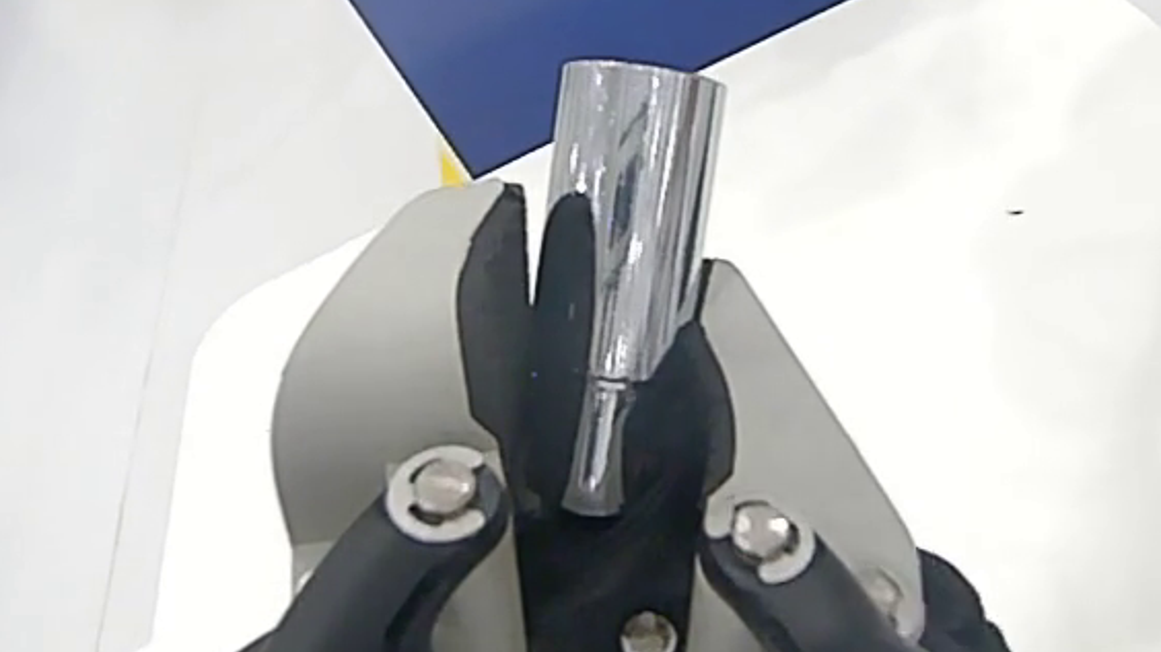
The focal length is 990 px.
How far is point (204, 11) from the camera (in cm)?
276.7
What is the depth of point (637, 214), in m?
0.109
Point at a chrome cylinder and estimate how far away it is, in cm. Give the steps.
Position in the image: (637, 130)
Edge pixels: (592, 512), (643, 67)
Span in pixels = sqrt((643 - 592)**2 + (512 - 67)**2) = 448 px
Physical span ~ 5.0 cm
Depth = focal length * physical span / span in pixels = 990 * 5.0 / 448 = 11.0 cm
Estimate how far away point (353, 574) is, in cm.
8.0
